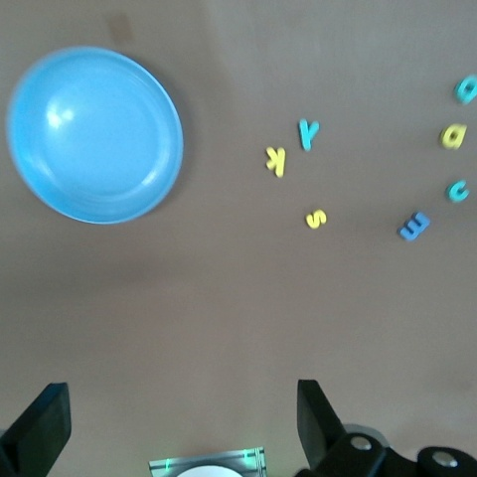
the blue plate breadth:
199 mm
